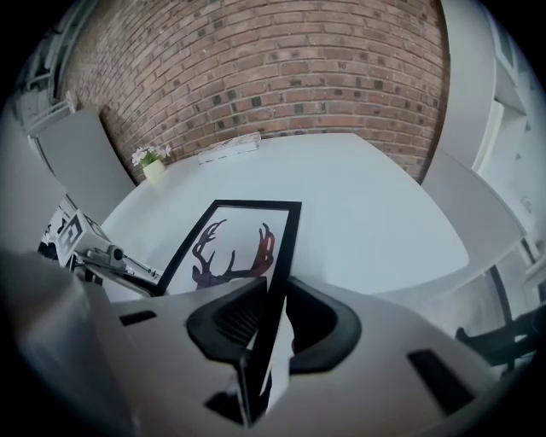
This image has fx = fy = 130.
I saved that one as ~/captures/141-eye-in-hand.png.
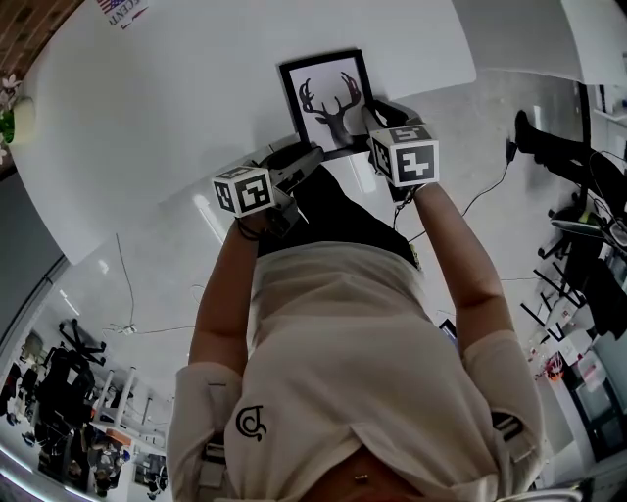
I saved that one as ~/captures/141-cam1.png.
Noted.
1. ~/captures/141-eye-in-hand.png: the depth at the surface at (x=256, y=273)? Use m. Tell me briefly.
Around 0.136 m.
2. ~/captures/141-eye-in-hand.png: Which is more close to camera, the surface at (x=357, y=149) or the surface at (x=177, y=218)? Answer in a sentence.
The surface at (x=177, y=218) is closer.
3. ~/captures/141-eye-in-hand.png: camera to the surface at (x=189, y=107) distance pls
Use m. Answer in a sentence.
I'd estimate 0.453 m.
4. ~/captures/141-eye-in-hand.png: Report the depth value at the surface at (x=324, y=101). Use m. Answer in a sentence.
I'd say 0.428 m.
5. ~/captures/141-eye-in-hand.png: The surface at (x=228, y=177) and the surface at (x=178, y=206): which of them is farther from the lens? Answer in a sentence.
The surface at (x=228, y=177) is further away.
